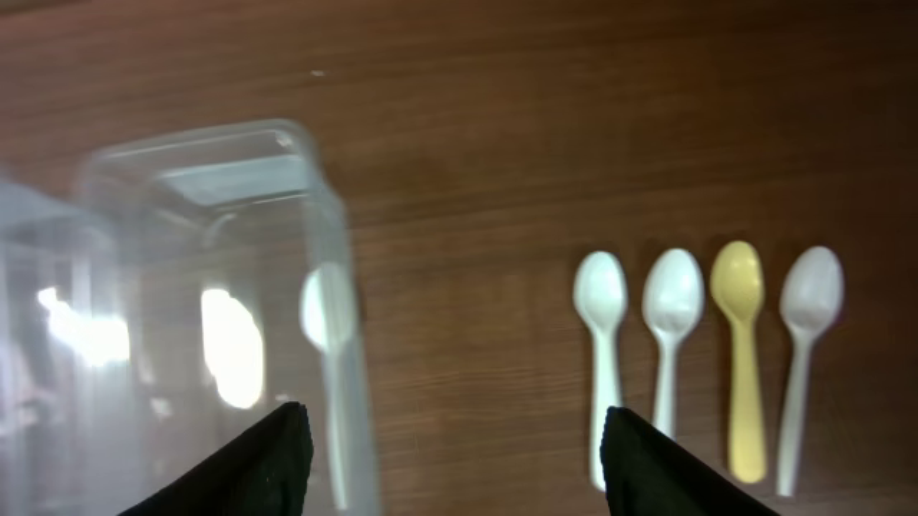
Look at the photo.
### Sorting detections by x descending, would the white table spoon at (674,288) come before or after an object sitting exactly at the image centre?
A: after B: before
B

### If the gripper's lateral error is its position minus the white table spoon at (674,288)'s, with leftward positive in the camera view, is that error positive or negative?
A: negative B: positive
B

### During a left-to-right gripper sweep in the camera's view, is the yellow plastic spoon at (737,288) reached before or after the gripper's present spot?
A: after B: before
A

